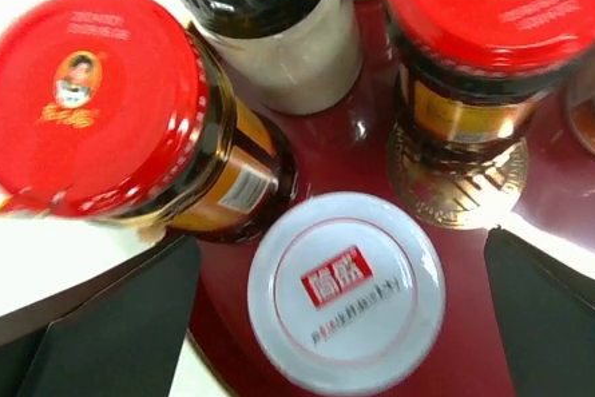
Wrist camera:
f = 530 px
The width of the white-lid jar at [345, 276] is 6.0 centimeters.
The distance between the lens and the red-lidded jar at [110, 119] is 13.6 centimeters.
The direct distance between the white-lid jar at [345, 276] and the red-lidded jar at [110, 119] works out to 8.0 centimeters.
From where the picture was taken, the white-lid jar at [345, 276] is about 16.1 centimeters away.
